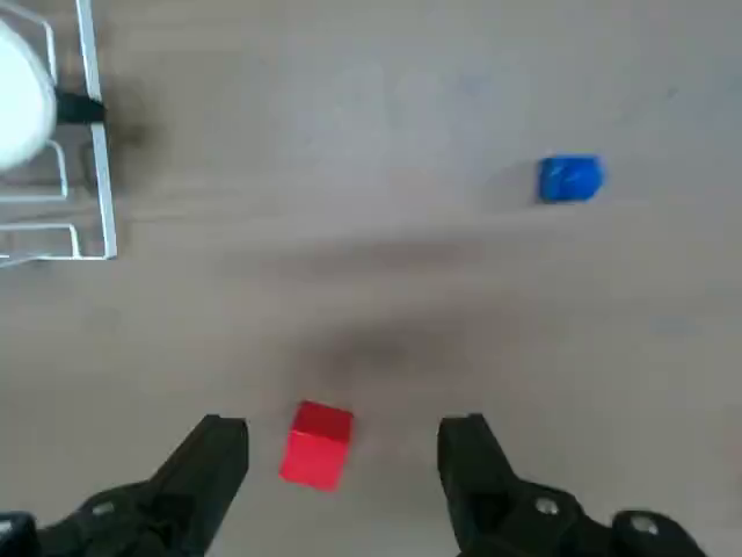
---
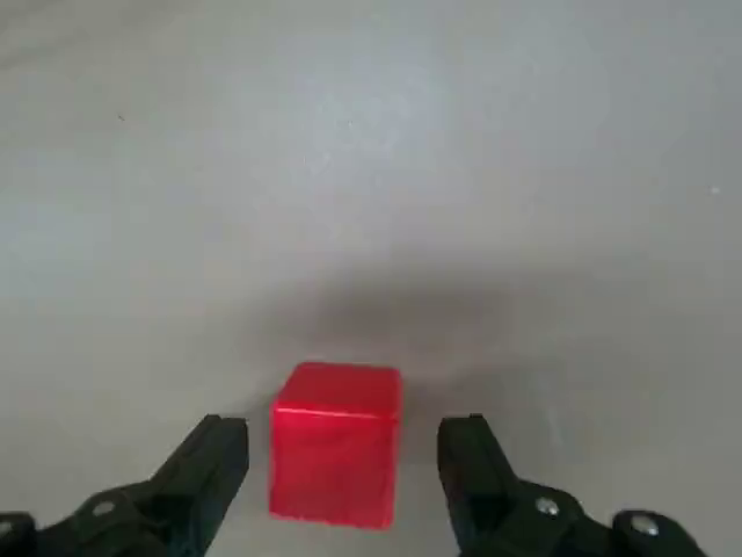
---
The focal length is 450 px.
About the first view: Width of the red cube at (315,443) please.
2.0 inches
